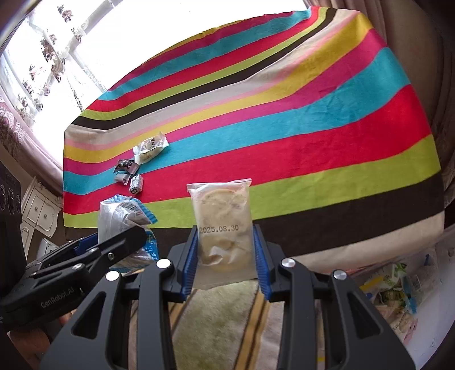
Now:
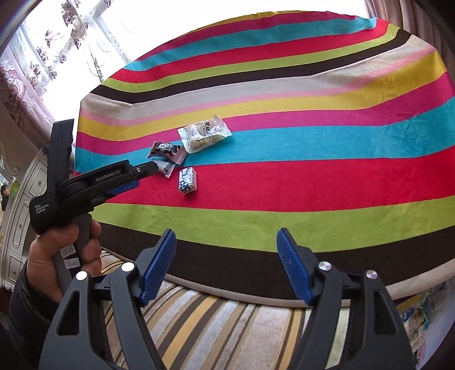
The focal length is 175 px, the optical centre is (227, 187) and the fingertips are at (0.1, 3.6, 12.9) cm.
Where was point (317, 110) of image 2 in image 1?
[241, 109]
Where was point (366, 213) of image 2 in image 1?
[267, 187]
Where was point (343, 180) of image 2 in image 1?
[247, 163]
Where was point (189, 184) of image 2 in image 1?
[135, 187]
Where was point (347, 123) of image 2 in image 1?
[264, 113]
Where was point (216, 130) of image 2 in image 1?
[159, 143]
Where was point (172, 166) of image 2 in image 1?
[128, 176]
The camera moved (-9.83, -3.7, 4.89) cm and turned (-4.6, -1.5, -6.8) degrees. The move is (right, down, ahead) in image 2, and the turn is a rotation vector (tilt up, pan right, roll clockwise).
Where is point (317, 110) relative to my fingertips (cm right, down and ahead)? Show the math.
Match in image 1: (241, 109)
Lens distortion: too large to triangulate
Depth ≈ 24.2 cm
Right of the camera ≈ 14.9 cm
Down from the camera ≈ -12.6 cm
From the fingertips = (right, down, depth) - fingertips = (14.9, -12.6, 24.2) - (0.1, 3.6, 12.9) = (14.8, -16.2, 11.3) cm
Between the fingers? no
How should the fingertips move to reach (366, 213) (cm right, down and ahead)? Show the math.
Match in image 1: (267, 187)
Lens distortion: too large to triangulate
Depth ≈ 14.2 cm
Right of the camera ≈ 15.0 cm
Down from the camera ≈ 2.8 cm
From the fingertips = (right, down, depth) - fingertips = (15.0, 2.8, 14.2) - (0.1, 3.6, 12.9) = (14.9, -0.8, 1.3) cm
Between the fingers? no
